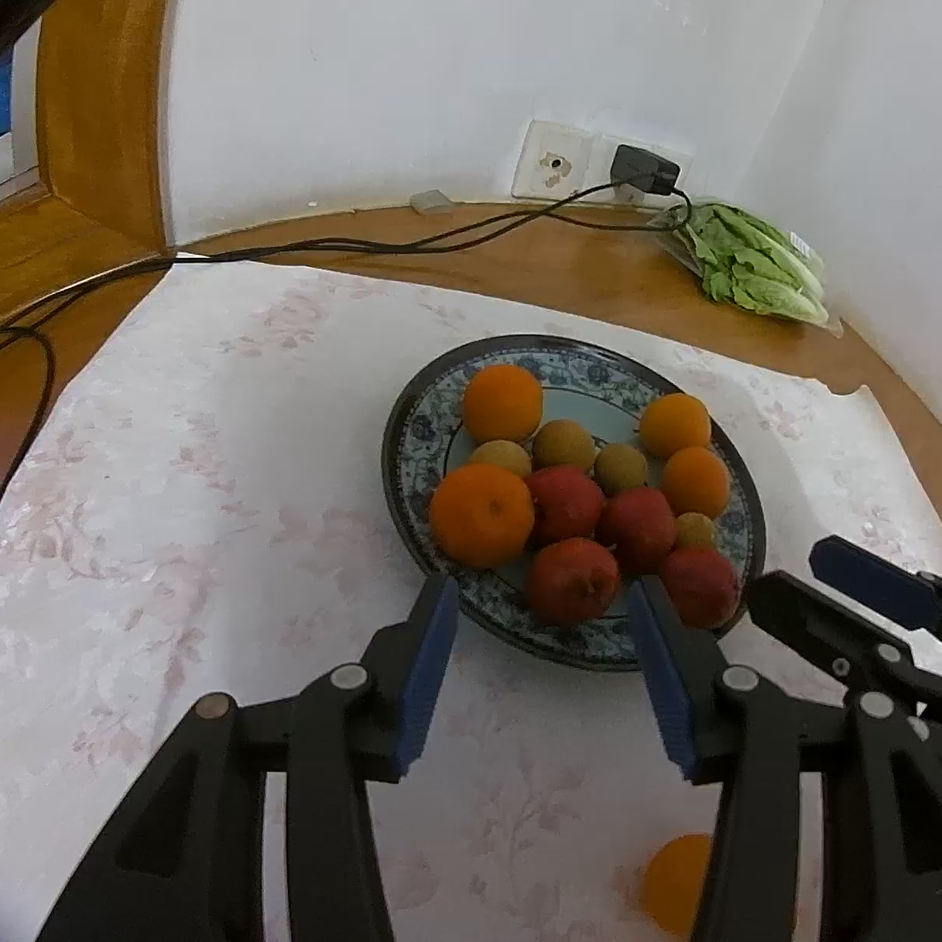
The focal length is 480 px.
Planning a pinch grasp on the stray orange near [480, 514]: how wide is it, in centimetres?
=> 4
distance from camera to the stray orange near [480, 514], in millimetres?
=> 153
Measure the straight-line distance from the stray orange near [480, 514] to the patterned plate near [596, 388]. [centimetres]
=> 13
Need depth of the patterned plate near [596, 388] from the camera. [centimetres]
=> 26
